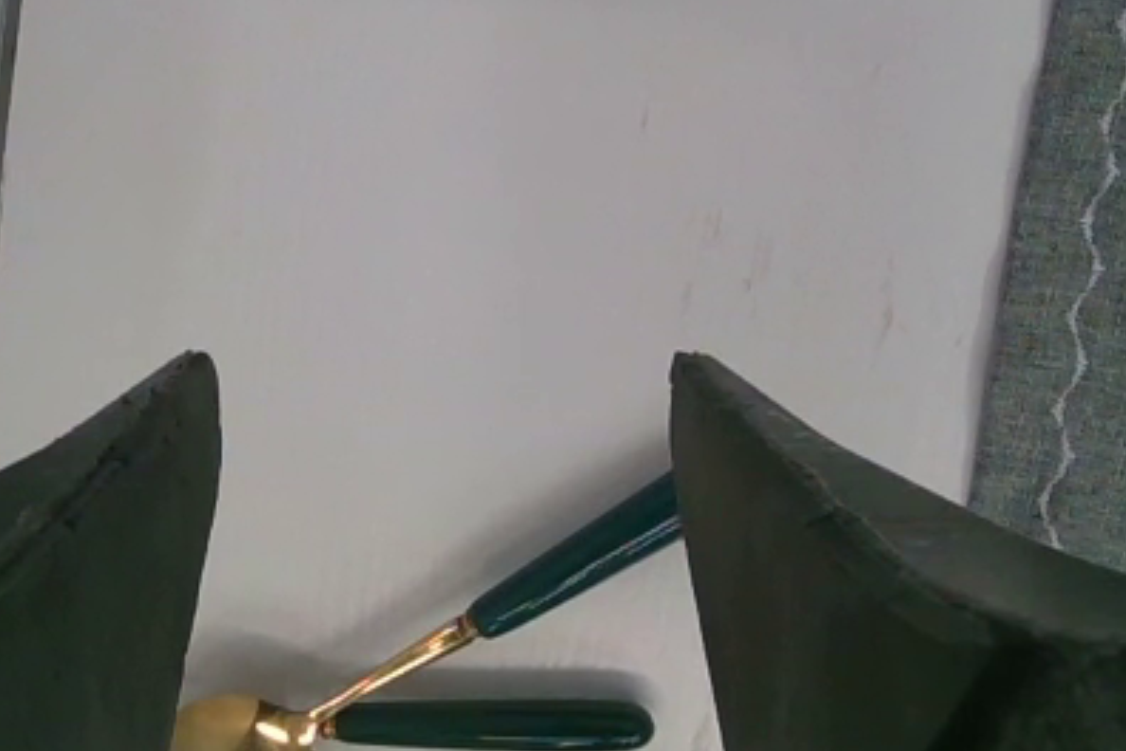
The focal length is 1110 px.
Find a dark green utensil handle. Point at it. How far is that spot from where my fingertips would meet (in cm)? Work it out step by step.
Where the fingertips would meet: at (440, 384), depth ≈ 14.9 cm
Dark green utensil handle: at (453, 726), depth ≈ 29.5 cm
Ahead = object depth − fingertip depth = 29.5 − 14.9 = 14.6 cm
Right of the fingertips ≈ 0.1 cm
Down from the fingertips ≈ 11.0 cm
Total distance = √(ahead² + right² + down²) = √(14.6² + 0.1² + 11.0²) = 18.3 cm
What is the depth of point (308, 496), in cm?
31.0
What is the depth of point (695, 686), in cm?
28.9
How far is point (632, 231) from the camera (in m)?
0.287
